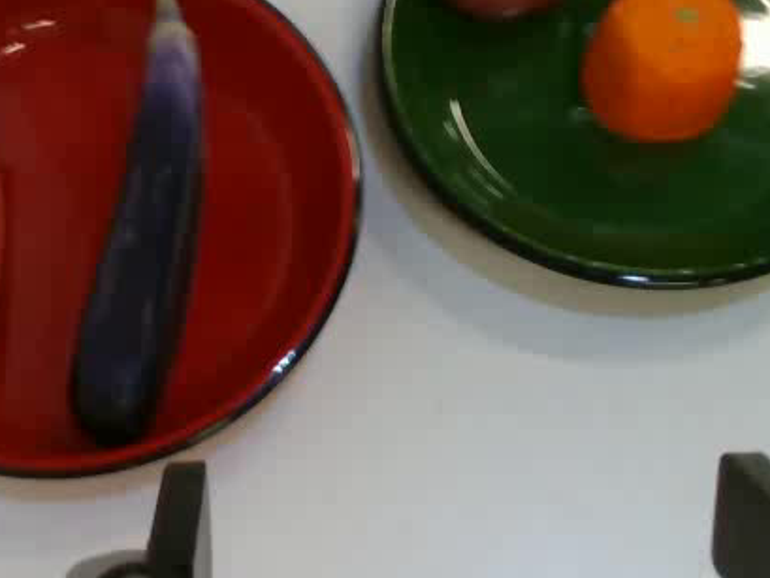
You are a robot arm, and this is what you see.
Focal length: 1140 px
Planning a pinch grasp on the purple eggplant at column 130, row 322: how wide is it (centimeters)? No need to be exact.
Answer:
~3 cm
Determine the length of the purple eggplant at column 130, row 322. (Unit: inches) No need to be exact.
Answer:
~7 in
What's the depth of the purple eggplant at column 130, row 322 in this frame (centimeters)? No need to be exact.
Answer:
~45 cm
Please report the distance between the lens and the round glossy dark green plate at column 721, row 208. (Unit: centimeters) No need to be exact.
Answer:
~48 cm
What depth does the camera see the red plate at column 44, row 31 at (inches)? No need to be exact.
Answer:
~21 in
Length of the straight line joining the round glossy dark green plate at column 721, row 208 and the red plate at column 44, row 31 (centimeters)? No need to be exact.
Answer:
~31 cm
